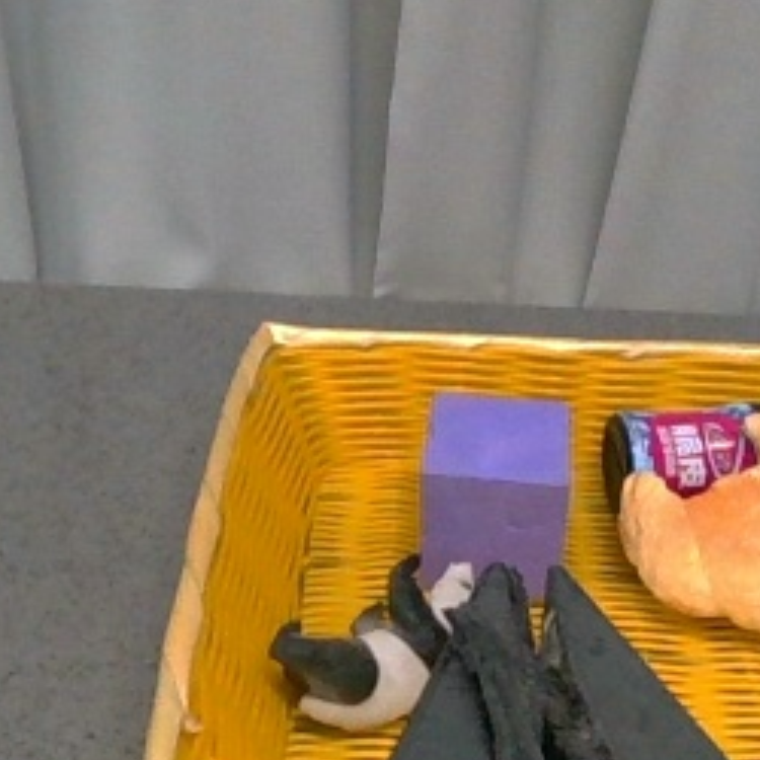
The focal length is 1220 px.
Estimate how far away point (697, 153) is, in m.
0.654
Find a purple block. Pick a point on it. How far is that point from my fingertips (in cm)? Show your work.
Where the fingertips would meet: pixel (519, 608), depth: about 10.2 cm
Purple block: pixel (497, 475), depth: about 46.2 cm
Forward = object depth - fingertip depth = 46.2 - 10.2 = 36.0 cm
Right of the fingertips: about 2.8 cm
Down from the fingertips: about 1.5 cm
Distance = sqrt(forward^2 + right^2 + down^2) = sqrt(36.0^2 + 2.8^2 + 1.5^2) = 36.1 cm
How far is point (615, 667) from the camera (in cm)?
8.4
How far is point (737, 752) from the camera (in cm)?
43.6
